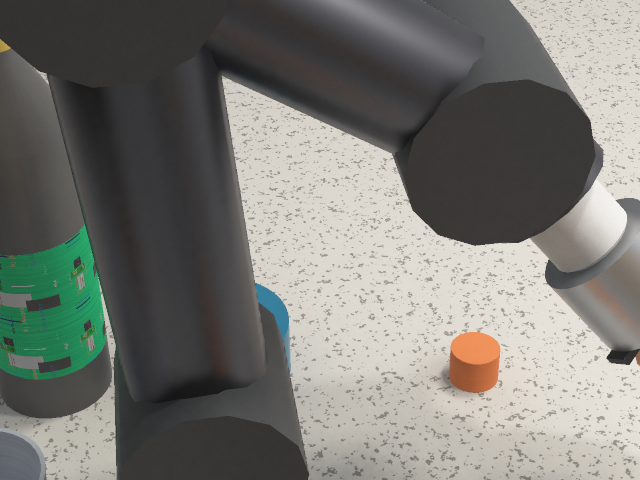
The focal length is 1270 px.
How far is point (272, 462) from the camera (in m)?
0.72
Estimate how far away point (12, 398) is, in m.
0.97
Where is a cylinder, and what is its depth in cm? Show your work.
Pixel: (474, 362)
Edges: (472, 392), (476, 332)
Span in pixels = √((476 - 472)² + (392 - 332)²) = 60 px
True span ≈ 4.7 cm
Depth = focal length × true span / span in pixels = 1270 × 4.7 / 60 = 99.5 cm
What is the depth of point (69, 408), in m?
0.97
